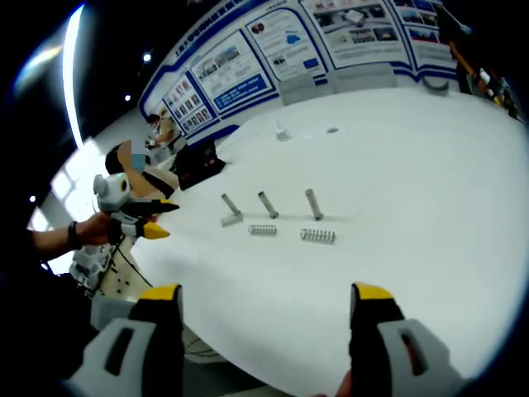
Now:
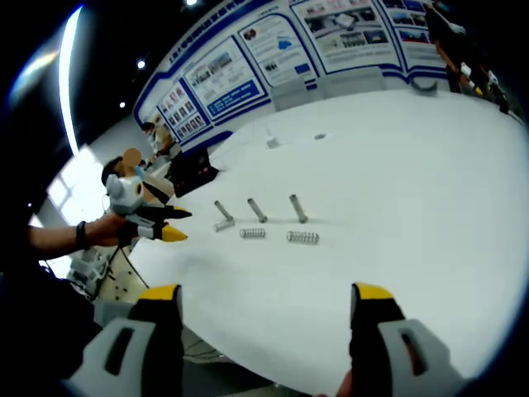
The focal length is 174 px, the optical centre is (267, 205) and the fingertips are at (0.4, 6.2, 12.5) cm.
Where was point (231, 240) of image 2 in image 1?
[238, 236]
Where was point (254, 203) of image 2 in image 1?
[264, 197]
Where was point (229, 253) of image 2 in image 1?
[236, 250]
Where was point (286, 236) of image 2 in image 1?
[300, 233]
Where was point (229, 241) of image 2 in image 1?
[236, 238]
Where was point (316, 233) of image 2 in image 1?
[333, 232]
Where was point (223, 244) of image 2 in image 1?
[230, 240]
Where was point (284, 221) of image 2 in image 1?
[297, 217]
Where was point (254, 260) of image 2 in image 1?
[264, 258]
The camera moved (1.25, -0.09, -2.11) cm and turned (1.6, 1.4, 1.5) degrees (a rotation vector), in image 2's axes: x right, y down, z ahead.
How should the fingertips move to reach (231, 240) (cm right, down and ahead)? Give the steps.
Match in image 1: (238, 236)
Lens distortion: small
Corrected for the turn = (238, 236) rotated by (-1.6, -1.4, -1.5) degrees = (234, 242)
Parallax in x = 234 - 231 = 3 px, too small to triangulate
Depth by eye ≈ 34.9 cm
Right of the camera ≈ -7.5 cm
Down from the camera ≈ 7.3 cm
From the fingertips = (right, down, depth) - fingertips = (-7.5, 7.3, 34.9) - (0.4, 6.2, 12.5) = (-7.9, 1.1, 22.4) cm
Between the fingers? no
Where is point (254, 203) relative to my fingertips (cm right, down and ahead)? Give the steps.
Match in image 1: (264, 197)
Lens distortion: small
Corrected for the turn = (264, 197) rotated by (-1.6, -1.4, -1.5) degrees = (260, 202)
Parallax in x = 260 - 254 = 6 px, too small to triangulate
Depth by eye ≈ 31.8 cm
Right of the camera ≈ -2.4 cm
Down from the camera ≈ -0.2 cm
From the fingertips = (right, down, depth) - fingertips = (-2.4, -0.2, 31.8) - (0.4, 6.2, 12.5) = (-2.8, -6.4, 19.3) cm
Between the fingers? no
